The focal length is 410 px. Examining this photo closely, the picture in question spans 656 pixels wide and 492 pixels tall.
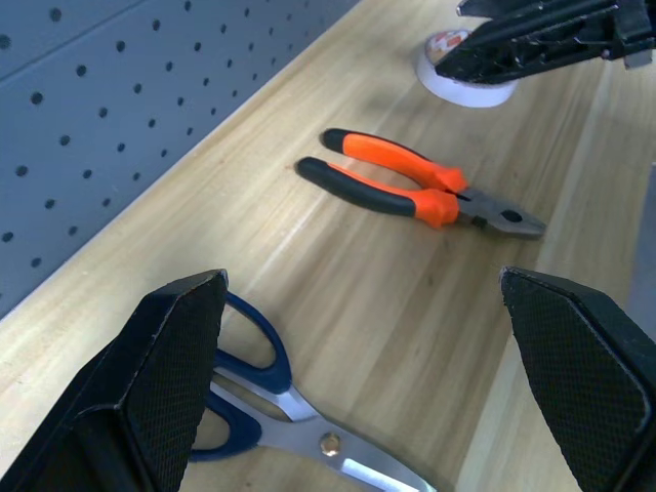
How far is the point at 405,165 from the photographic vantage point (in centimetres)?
27.7

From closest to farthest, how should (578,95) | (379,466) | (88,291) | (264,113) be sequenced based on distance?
(379,466) → (88,291) → (264,113) → (578,95)

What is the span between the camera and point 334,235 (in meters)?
0.264

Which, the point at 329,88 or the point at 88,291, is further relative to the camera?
the point at 329,88

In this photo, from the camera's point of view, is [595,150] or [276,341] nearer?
[276,341]

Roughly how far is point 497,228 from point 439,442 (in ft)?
0.431

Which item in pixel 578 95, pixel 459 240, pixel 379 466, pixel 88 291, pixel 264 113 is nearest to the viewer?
pixel 379 466

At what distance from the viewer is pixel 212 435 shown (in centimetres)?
19.6

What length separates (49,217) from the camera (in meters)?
0.214

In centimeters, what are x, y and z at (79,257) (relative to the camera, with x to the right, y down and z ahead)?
(-14.8, 0.5, 23.9)

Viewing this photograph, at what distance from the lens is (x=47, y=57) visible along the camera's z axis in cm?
17.4

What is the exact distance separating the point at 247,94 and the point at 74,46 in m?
0.142

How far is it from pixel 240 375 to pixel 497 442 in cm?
13.5

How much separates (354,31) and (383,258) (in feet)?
0.831

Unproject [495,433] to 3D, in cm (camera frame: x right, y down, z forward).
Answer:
(8.6, 9.5, 20.7)

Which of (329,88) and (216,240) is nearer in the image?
(216,240)

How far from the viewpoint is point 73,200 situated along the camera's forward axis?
0.221 m

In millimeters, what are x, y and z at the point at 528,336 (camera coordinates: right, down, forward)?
(45, 20, 91)

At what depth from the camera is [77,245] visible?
0.779ft

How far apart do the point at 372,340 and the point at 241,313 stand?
0.076 meters

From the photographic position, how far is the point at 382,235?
0.876 feet

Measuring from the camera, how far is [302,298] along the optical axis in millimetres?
240

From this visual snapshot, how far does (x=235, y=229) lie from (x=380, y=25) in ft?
0.903
